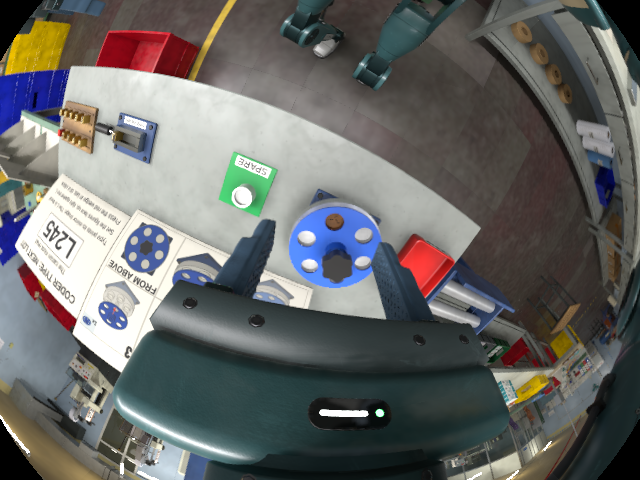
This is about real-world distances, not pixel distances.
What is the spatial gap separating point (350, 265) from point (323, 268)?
0.036 meters

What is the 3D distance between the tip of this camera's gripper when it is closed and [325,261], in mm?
132

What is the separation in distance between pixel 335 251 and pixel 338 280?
0.139 ft

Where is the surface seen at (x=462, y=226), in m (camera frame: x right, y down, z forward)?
(0.279, -0.026, 0.370)

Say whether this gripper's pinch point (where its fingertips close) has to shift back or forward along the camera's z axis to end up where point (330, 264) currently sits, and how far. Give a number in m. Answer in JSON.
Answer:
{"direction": "forward", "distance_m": 0.132}

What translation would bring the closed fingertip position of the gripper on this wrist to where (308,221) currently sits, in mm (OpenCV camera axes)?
(-20, -28, 152)

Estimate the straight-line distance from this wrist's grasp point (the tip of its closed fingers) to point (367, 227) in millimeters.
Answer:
168

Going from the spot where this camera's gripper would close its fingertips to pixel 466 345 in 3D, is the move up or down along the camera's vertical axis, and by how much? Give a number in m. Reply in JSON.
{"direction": "down", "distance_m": 0.035}

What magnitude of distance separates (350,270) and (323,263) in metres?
0.038

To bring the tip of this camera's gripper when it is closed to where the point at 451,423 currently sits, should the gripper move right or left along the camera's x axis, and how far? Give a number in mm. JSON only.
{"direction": "right", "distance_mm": 29}

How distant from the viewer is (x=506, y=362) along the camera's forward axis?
73.96 inches

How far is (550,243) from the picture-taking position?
1337 millimetres

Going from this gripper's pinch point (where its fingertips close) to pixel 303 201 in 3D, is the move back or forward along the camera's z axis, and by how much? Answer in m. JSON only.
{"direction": "forward", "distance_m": 0.204}

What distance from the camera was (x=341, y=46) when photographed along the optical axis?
2.715 ft

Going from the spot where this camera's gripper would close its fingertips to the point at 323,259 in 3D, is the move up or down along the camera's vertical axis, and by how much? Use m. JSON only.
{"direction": "down", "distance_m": 0.023}

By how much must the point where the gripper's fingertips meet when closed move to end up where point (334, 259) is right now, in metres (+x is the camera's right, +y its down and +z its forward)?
(0.014, 0.023, 0.128)

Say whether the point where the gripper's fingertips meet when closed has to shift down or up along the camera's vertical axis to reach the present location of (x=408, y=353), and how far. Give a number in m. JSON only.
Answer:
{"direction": "down", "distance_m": 0.031}

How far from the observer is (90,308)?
235 millimetres

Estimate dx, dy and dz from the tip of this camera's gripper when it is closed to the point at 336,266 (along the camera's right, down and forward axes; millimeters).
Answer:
(17, 32, 133)

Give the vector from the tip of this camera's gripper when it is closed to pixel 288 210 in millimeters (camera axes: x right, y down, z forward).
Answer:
(-57, -52, 212)
